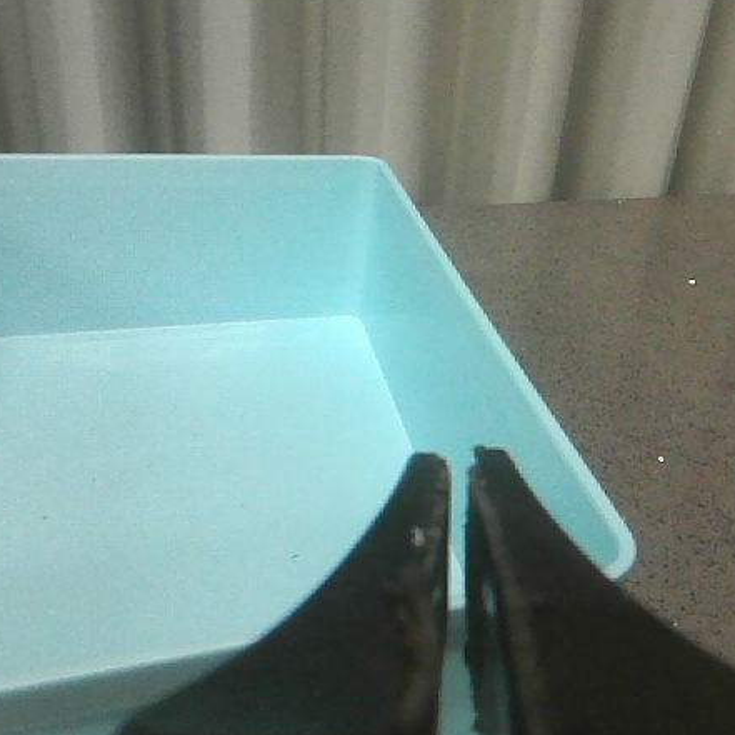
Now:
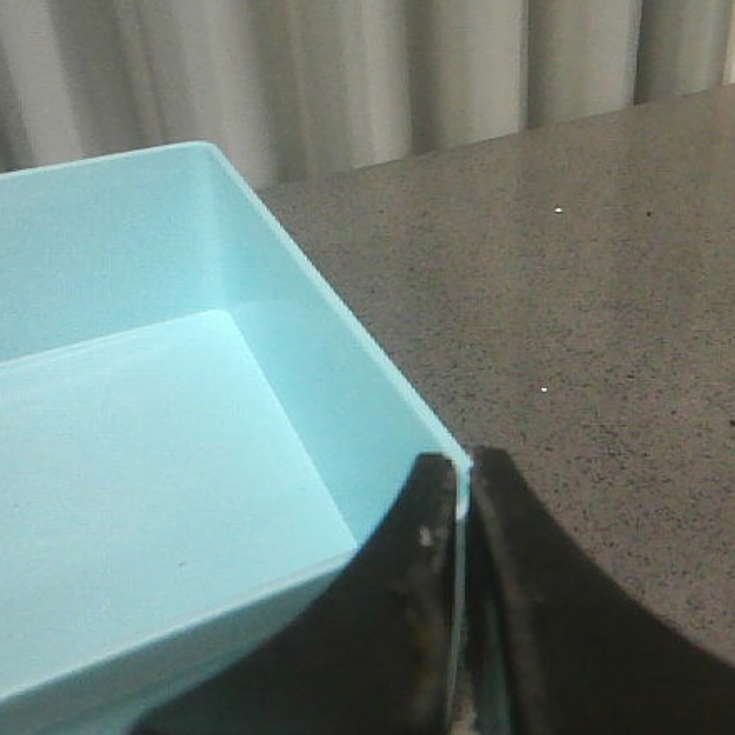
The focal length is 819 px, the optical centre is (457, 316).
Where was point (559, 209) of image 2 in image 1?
[692, 280]
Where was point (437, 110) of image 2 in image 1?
[581, 162]
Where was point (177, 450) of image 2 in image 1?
[300, 443]
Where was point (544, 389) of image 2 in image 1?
[661, 459]
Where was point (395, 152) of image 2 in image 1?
[534, 195]
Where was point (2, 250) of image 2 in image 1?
[177, 224]
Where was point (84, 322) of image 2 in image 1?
[231, 304]
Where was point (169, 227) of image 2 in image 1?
[328, 230]
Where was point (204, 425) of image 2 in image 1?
[328, 424]
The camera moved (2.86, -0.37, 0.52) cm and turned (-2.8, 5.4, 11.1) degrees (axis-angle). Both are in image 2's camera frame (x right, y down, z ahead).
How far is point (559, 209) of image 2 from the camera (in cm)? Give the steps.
Match in image 1: (692, 280)
Lens distortion: small
With the camera's turn undone = (692, 280) rotated by (2.8, -5.4, -11.1) degrees = (597, 205)
Disparity in x = 597 − 559 = 38 px
Pixels from centre = 597 − 457 = 140 px
Depth = (focal length × move right − pixels from centre × move ahead) ÷ disparity = (819 × 2.86 − 140 × 0.52) ÷ 38 = (2342.34 − 72.8) ÷ 38 = 2269.54 ÷ 38 = 59.7 cm
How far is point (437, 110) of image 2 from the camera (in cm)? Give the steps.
Match in image 1: (581, 162)
Lens distortion: small
With the camera's turn undone = (581, 162) rotated by (2.8, -5.4, -11.1) degrees = (469, 108)
Disparity in x = 469 − 437 = 32 px
Pixels from centre = 469 − 457 = 12 px
Depth = (focal length × move right − pixels from centre × move ahead) ÷ disparity = (819 × 2.86 − 12 × 0.52) ÷ 32 = (2342.34 − 6.24) ÷ 32 = 2336.1 ÷ 32 = 73.0 cm
